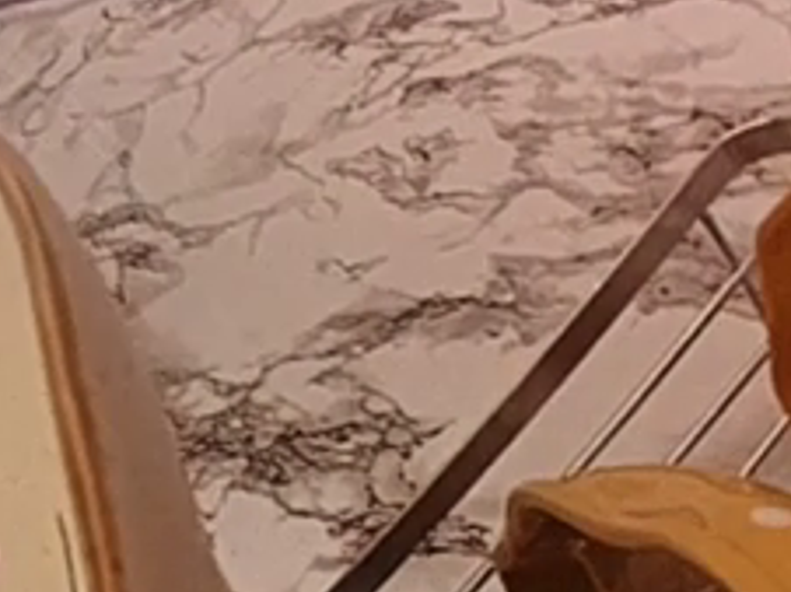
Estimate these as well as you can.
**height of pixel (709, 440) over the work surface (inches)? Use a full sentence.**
Relative to the work surface, the height of pixel (709, 440) is 0.0 inches.

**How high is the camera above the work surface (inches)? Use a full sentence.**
The camera is 13.4 inches above the work surface.

